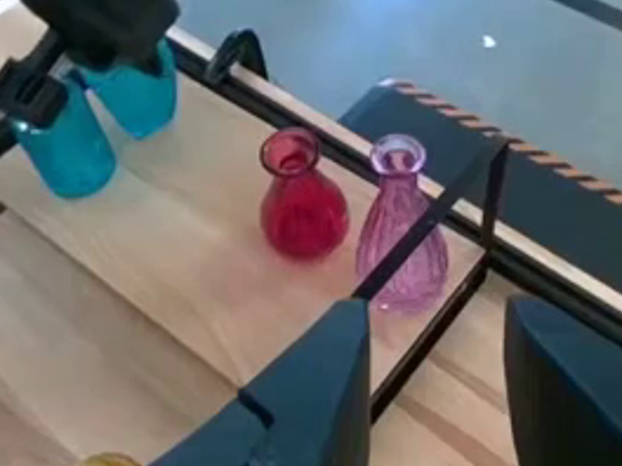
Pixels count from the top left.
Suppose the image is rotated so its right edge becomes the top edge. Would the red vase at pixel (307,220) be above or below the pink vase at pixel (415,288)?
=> below
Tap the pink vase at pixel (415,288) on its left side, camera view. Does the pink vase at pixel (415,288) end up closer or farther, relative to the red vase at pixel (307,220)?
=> farther
